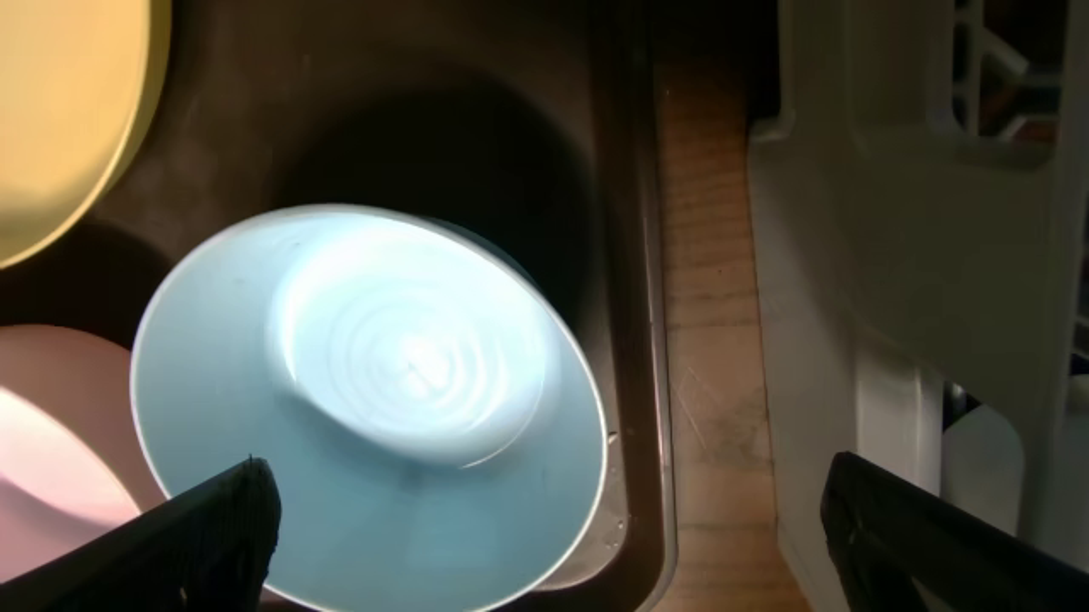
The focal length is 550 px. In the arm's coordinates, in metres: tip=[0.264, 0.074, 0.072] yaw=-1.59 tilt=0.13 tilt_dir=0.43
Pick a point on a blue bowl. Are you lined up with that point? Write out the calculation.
Blue bowl: pixel (439, 481)
Going straight down, the gripper lands at: (554, 345)
Offset right in the picture ≈ -0.038 m
Offset up in the picture ≈ -0.053 m
Picture right, in the arm's axes = (cos(yaw), sin(yaw)) = (cos(-1.59), sin(-1.59)) = (-0.019, -1.000)
Picture up, in the arm's axes = (-sin(yaw), cos(yaw)) = (1.000, -0.019)
Move = offset right * picture right + offset up * picture up = -0.038 * (-0.019, -1.000) + (-0.053) * (1.000, -0.019) = (-0.052, 0.039) m
Target = tip + move = (0.264, 0.074) + (-0.052, 0.039) = (0.212, 0.113) m
Distance to move = sqrt((-0.052)^2 + 0.039^2) = 0.065 m
Lined up (within 0.02 m)? 0.065 >= 0.02, so no
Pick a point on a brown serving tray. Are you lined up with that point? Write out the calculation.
Brown serving tray: pixel (451, 111)
Going straight down, the gripper lands at: (554, 345)
Offset right in the picture ≈ -0.029 m
Offset up in the picture ≈ 0.065 m
Picture right, in the arm's axes = (cos(yaw), sin(yaw)) = (cos(-1.59), sin(-1.59)) = (-0.019, -1.000)
Picture up, in the arm's axes = (-sin(yaw), cos(yaw)) = (1.000, -0.019)
Move = offset right * picture right + offset up * picture up = -0.029 * (-0.019, -1.000) + 0.065 * (1.000, -0.019) = (0.066, 0.028) m
Target = tip + move = (0.264, 0.074) + (0.066, 0.028) = (0.330, 0.102) m
Distance to move = sqrt(0.066^2 + 0.028^2) = 0.072 m
Lined up (within 0.02 m)? 0.072 >= 0.02, so no
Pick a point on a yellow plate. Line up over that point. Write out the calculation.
Yellow plate: pixel (85, 48)
Going straight down, the gripper lands at: (554, 345)
Offset right in the picture ≈ -0.130 m
Offset up in the picture ≈ 0.083 m
Picture right, in the arm's axes = (cos(yaw), sin(yaw)) = (cos(-1.59), sin(-1.59)) = (-0.019, -1.000)
Picture up, in the arm's axes = (-sin(yaw), cos(yaw)) = (1.000, -0.019)
Move = offset right * picture right + offset up * picture up = -0.130 * (-0.019, -1.000) + 0.083 * (1.000, -0.019) = (0.085, 0.128) m
Target = tip + move = (0.264, 0.074) + (0.085, 0.128) = (0.349, 0.202) m
Distance to move = sqrt(0.085^2 + 0.128^2) = 0.154 m
Lined up before moving (within 0.02 m)? 0.154 >= 0.02, so no
